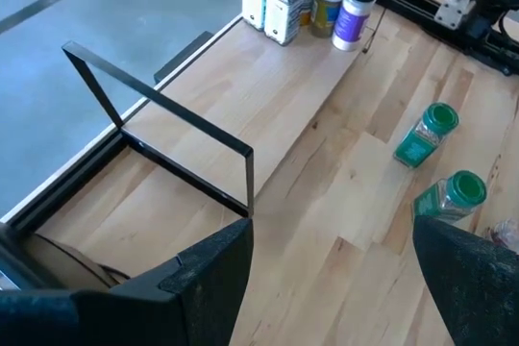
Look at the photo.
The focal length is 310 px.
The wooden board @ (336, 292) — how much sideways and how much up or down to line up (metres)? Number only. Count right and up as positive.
0.033, -0.217

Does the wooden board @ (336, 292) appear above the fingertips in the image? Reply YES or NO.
NO

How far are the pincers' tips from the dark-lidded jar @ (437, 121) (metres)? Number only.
0.349

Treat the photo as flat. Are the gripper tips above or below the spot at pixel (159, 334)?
above

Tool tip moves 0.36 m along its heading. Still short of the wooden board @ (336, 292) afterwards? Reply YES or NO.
NO

